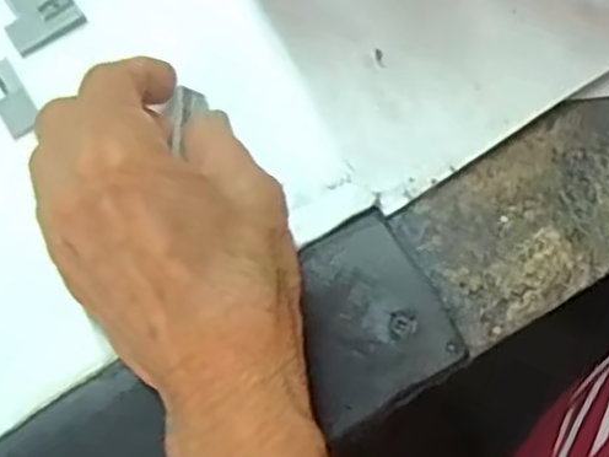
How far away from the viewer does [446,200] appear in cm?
28.6

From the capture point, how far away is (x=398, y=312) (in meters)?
0.264

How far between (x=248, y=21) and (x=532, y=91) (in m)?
0.108

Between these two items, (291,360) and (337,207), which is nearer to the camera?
(291,360)

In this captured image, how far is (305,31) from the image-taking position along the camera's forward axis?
0.302m

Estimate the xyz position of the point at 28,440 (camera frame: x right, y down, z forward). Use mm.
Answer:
(-84, 65, 251)

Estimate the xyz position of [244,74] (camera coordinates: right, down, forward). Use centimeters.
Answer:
(-2.2, -5.7, 30.2)

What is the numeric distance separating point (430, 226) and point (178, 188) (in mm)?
101

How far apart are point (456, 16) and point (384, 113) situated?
0.150ft

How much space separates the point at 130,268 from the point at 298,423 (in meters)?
0.061

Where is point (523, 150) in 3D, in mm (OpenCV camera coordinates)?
(79, -28, 292)

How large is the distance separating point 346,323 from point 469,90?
9.7 centimetres

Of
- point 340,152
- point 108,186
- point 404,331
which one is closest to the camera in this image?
point 108,186

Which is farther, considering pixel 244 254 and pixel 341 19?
pixel 341 19

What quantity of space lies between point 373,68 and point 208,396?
13.8 centimetres

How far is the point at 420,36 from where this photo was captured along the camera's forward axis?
0.296 m

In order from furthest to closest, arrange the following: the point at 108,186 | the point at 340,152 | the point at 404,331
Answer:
the point at 340,152, the point at 404,331, the point at 108,186

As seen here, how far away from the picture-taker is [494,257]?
0.281m

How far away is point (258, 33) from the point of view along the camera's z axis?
0.304 metres

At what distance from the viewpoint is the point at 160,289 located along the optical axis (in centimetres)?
21.8

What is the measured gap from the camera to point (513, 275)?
279mm

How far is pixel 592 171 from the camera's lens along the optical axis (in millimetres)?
291

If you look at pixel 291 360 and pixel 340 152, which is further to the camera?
pixel 340 152
